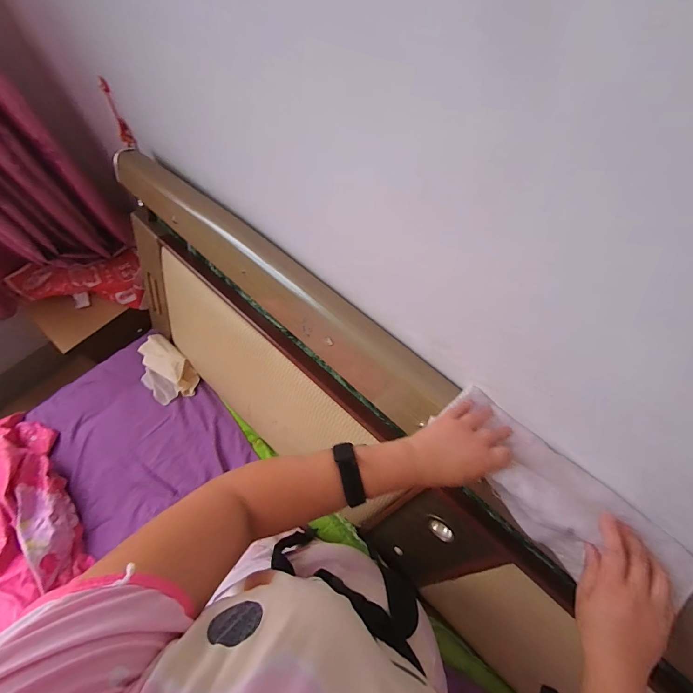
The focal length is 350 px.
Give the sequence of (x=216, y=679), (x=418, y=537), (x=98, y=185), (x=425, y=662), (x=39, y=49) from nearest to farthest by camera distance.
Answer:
(x=216, y=679), (x=425, y=662), (x=418, y=537), (x=39, y=49), (x=98, y=185)

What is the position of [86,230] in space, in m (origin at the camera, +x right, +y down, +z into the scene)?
(-0.826, -0.369, 1.118)

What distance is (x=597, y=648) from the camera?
354mm

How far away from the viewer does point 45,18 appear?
772mm

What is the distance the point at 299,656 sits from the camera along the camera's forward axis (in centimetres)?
21.2

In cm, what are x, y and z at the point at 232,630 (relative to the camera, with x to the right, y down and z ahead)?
(-7.2, 17.8, 22.0)

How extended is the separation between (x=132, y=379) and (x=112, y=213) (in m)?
0.581

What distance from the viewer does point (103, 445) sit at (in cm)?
93.8

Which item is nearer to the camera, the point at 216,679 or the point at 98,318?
the point at 216,679

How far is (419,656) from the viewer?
344 millimetres

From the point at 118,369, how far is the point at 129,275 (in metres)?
0.319

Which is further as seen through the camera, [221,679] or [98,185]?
[98,185]

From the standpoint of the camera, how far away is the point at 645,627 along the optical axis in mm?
348

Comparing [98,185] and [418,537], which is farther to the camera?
[98,185]

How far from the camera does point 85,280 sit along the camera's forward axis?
1.132 metres

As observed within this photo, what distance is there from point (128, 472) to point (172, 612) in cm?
84.0

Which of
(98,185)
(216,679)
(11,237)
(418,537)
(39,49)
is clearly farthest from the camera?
(98,185)

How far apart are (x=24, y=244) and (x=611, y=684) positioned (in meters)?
1.484

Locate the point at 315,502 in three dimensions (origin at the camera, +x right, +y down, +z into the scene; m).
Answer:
(-0.033, 0.164, 0.372)

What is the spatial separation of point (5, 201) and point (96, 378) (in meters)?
0.512

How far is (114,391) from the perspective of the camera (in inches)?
39.17

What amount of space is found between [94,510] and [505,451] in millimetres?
974

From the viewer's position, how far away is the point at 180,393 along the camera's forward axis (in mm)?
985
